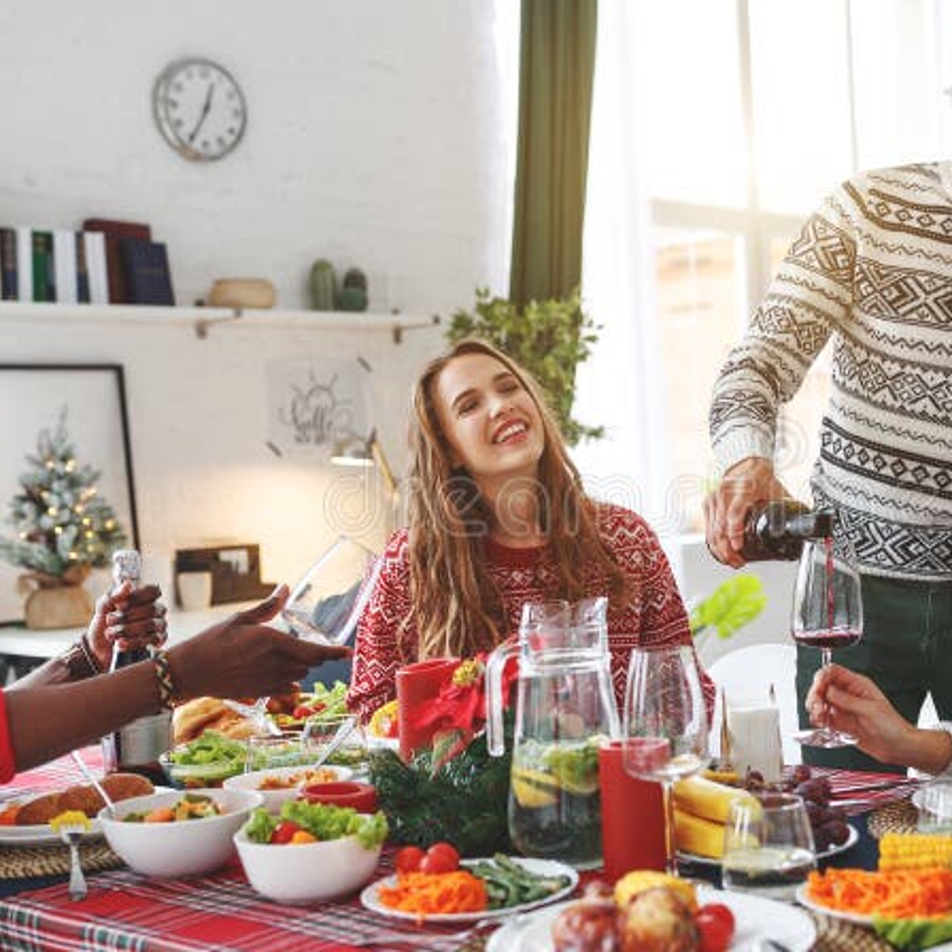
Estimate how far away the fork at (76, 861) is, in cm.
142.3
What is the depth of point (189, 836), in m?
1.45
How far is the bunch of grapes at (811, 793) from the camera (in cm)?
144.7
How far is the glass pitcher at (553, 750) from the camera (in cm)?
139.6
